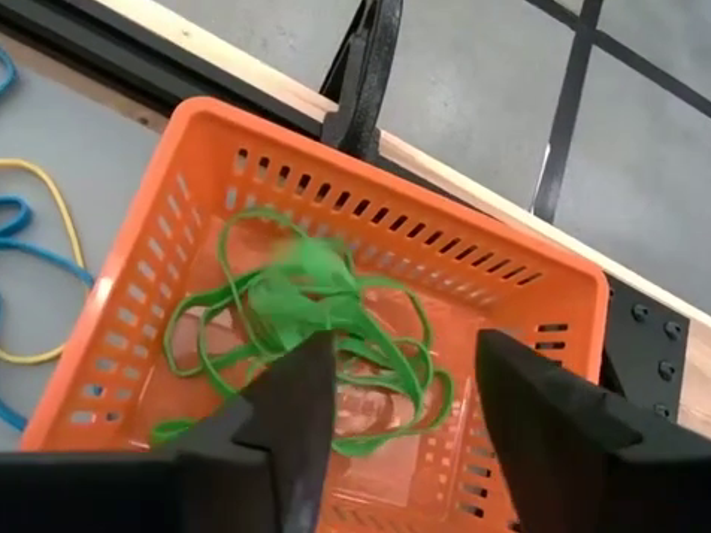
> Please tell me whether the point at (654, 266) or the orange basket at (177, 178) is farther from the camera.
The point at (654, 266)
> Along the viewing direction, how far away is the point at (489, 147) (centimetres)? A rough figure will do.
133 cm
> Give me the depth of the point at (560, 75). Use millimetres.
1493 mm
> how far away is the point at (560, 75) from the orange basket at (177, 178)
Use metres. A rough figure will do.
1.62 m
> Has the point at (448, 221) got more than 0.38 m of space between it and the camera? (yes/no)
No
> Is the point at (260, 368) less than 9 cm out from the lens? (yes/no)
No
